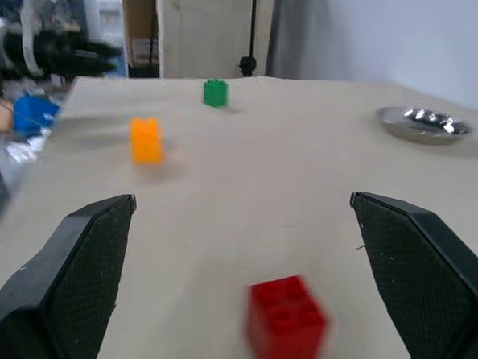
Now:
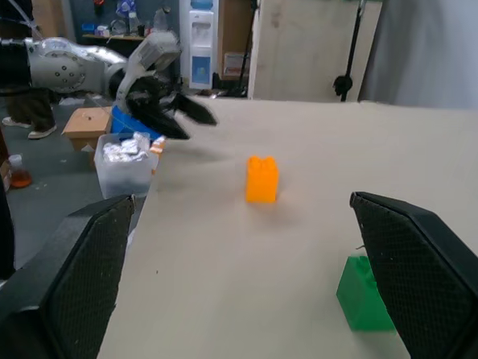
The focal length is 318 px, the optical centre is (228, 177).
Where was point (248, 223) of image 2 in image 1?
[132, 178]
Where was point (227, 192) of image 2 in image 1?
[115, 156]
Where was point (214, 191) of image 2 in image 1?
[102, 156]
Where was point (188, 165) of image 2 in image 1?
[77, 136]
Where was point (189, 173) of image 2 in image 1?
[78, 143]
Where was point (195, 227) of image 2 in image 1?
[78, 186]
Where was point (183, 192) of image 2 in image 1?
[70, 159]
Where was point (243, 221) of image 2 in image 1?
[128, 177]
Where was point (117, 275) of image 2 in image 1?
on the gripper
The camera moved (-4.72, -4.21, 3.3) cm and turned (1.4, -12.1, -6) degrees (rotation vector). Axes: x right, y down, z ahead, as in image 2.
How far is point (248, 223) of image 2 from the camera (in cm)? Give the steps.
Same point in image 1: (132, 178)
Lens distortion: small
Without the rotation = (132, 178) rotated by (-1.4, 12.1, 6) degrees = (202, 179)
Shift in x = 202 - 248 = -46 px
Pixels from centre = 202 - 228 = -26 px
Depth = (focal length * move right - pixels from centre * move ahead) / shift = (318 * (-4.72) - (-26) * 3.3) / (-46) = (-1500.96 - (-85.8)) / (-46) = -1415.16 / (-46) = 30.8 cm
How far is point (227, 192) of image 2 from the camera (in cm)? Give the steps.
Same point in image 1: (115, 156)
Lens distortion: small
Without the rotation = (115, 156) rotated by (-1.4, 12.1, 6) degrees = (189, 157)
Shift in x = 189 - 227 = -38 px
Pixels from centre = 189 - 228 = -39 px
Depth = (focal length * move right - pixels from centre * move ahead) / shift = (318 * (-4.72) - (-39) * 3.3) / (-38) = (-1500.96 - (-128.7)) / (-38) = -1372.26 / (-38) = 36.1 cm
